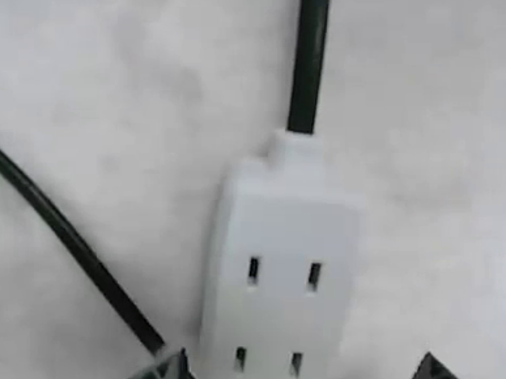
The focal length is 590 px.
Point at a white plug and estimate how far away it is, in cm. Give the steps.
Position in the image: (284, 242)
Edges: (209, 253), (353, 270)
Apparent size = √((353 - 209)² + (270 - 253)²) = 145 px
Physical size ≈ 3.3 cm
Distance = focal length × physical size / apparent size = 590 × 3.3 / 145 = 13.4 cm
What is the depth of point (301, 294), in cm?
13.5
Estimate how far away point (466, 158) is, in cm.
12.8
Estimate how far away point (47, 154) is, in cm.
12.9
